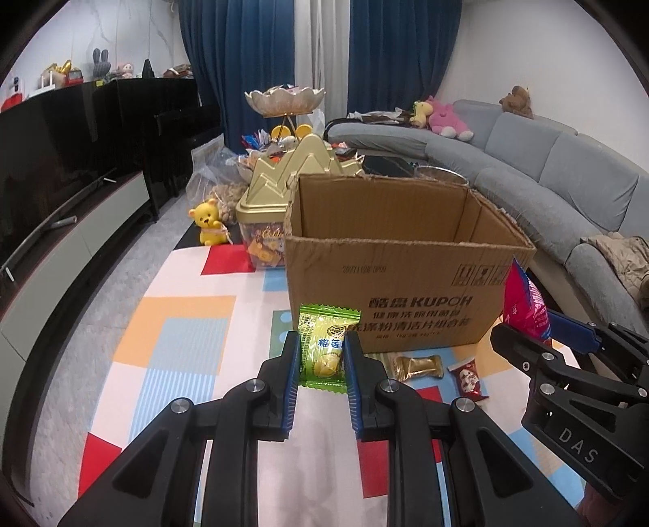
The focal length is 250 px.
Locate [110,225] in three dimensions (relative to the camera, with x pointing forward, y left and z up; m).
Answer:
(0.980, 1.157, 0.277)

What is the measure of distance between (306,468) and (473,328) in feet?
0.756

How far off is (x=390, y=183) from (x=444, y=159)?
1.492 metres

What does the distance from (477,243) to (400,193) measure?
12.3 cm

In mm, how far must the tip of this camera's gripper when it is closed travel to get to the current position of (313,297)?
77

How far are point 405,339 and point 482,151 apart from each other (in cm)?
216.6

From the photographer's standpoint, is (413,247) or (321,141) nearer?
(413,247)

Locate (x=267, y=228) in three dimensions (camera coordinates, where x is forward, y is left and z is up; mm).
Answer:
(339, 76, 66)

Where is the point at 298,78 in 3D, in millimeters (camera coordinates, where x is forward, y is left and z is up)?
(1903, 235, 1954)

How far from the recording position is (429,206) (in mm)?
302

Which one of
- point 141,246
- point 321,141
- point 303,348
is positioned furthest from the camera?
point 141,246

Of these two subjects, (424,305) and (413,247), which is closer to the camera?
(413,247)

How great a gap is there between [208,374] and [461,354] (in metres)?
0.303

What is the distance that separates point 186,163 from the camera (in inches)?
66.07

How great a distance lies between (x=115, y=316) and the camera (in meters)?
0.813

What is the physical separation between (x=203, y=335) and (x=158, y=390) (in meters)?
0.095

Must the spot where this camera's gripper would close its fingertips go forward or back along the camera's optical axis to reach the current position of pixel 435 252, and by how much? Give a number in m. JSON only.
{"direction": "forward", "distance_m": 0.044}

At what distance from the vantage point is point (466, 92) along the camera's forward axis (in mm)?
1881

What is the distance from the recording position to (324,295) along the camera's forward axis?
20.4 centimetres

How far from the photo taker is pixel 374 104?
2158mm

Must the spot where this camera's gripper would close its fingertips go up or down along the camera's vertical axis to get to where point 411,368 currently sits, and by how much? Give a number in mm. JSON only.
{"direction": "down", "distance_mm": 65}

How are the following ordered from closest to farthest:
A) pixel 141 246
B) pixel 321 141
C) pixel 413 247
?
pixel 413 247 < pixel 321 141 < pixel 141 246

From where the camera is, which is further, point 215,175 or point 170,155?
point 170,155

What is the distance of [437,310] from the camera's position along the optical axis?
0.219 m

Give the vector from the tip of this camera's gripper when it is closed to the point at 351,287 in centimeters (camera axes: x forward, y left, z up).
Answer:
(6.8, -2.3, 2.5)

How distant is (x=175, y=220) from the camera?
1.463m

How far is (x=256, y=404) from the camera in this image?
0.068 m
